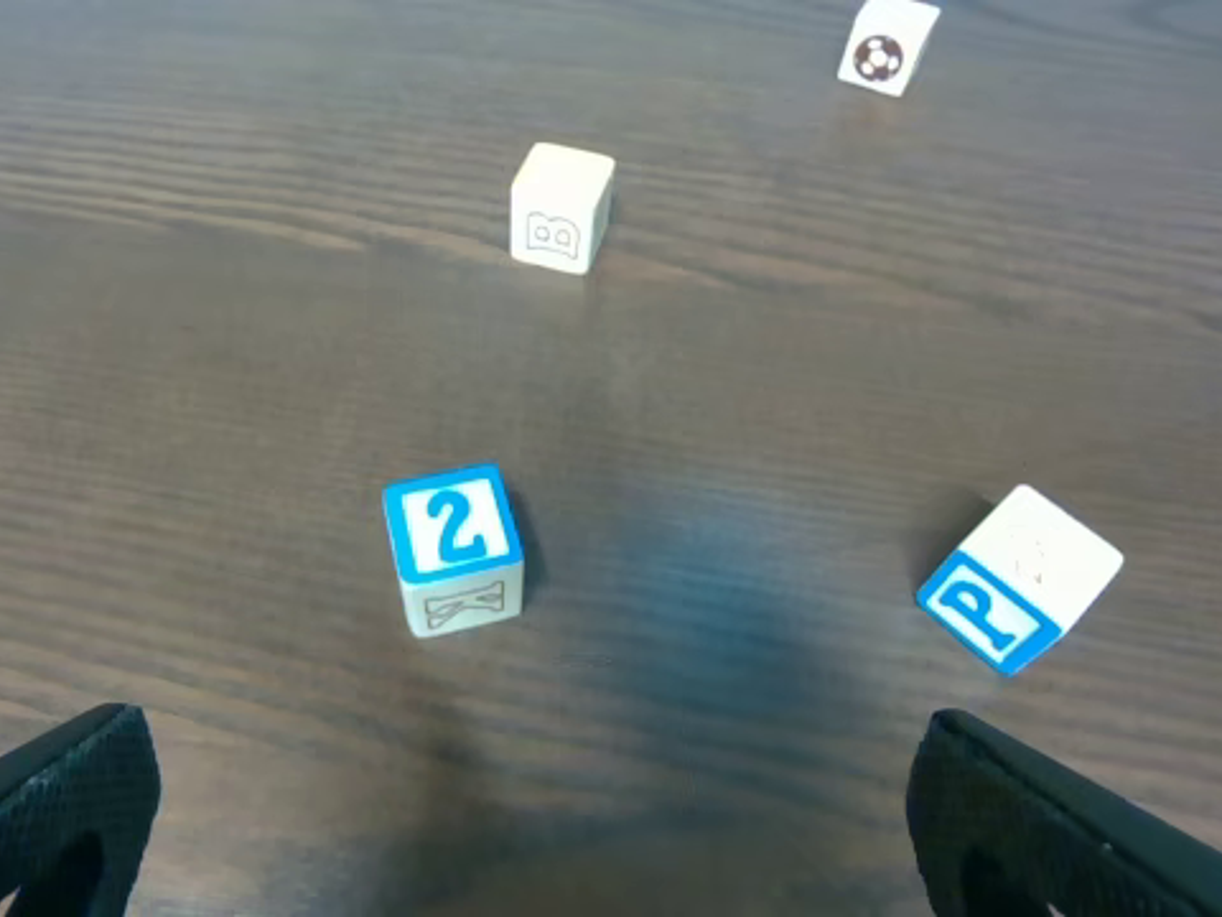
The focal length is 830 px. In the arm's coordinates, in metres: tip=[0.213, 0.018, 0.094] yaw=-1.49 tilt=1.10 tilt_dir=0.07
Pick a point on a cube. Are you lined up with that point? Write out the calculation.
Cube: pixel (1032, 569)
Going straight down, the gripper lands at: (504, 909)
Offset right in the image ≈ 0.127 m
Offset up in the image ≈ 0.070 m
Image right, in the arm's axes = (cos(yaw), sin(yaw)) = (cos(-1.49), sin(-1.49)) = (0.081, -0.997)
Image up, in the arm's axes = (-sin(yaw), cos(yaw)) = (0.997, 0.081)
Move = offset right × image right + offset up × image up = 0.127 × (0.081, -0.997) + 0.070 × (0.997, 0.081) = (0.080, -0.121) m
Target = tip + move = (0.213, 0.018) + (0.080, -0.121) = (0.293, -0.103) m
Length of the move = √(0.080² + (-0.121)²) = 0.145 m
Lined up (within 0.02 m)? 0.145 ≥ 0.02, so no
